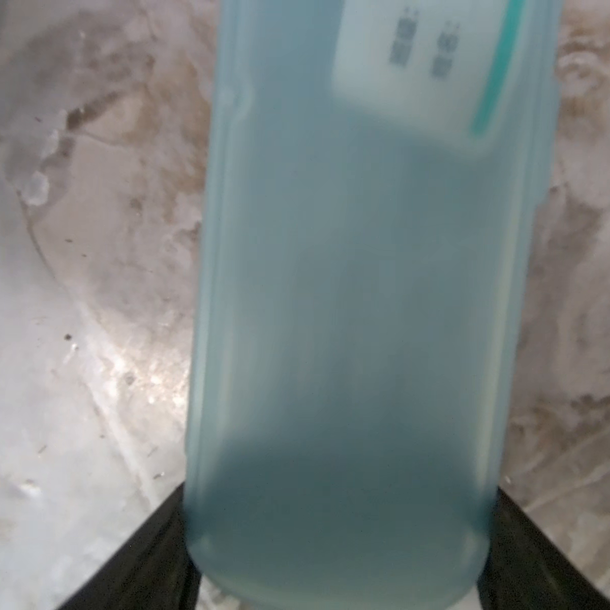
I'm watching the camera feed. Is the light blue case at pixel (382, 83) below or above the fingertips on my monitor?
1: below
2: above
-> 2
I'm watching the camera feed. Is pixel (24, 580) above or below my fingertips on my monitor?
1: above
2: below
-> 2
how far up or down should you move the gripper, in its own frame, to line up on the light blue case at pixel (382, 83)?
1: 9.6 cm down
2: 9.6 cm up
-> 2
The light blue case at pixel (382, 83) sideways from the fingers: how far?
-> 1.0 cm to the right
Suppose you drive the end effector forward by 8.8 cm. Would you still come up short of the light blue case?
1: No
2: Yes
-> 1
